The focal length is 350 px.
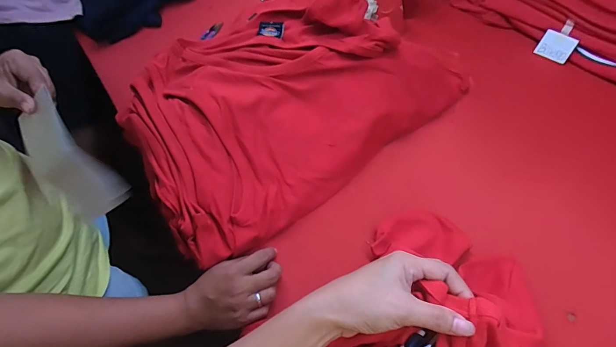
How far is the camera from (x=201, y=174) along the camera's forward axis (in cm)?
46.7

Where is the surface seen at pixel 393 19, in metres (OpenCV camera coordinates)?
(0.165, -0.295, 0.671)

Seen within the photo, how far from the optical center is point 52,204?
0.50m

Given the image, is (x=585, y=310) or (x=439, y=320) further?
(x=585, y=310)

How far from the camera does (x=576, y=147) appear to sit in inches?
21.13

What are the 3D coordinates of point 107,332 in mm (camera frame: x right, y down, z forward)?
(-215, 171, 376)

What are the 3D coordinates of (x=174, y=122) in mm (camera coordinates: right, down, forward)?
(-188, -72, 492)

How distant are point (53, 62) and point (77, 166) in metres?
0.76

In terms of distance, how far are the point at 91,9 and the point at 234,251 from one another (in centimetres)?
73.6

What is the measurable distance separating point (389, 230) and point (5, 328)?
0.41 meters

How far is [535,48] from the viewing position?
641 millimetres

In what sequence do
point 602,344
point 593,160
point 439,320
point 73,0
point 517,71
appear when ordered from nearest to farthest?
point 439,320 < point 602,344 < point 593,160 < point 517,71 < point 73,0

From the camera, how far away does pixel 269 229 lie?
0.48 m

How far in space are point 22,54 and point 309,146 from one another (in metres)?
0.37

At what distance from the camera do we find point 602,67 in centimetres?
58.5

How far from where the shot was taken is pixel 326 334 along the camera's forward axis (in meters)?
0.29

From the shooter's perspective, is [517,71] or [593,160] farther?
[517,71]

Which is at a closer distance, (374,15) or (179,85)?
(179,85)

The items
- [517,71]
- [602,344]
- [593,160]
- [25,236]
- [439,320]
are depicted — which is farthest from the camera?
[517,71]

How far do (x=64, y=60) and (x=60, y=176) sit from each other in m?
0.79

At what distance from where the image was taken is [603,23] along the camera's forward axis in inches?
21.91

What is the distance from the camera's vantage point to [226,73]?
1.675 feet

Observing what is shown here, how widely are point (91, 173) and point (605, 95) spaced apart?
0.77 meters
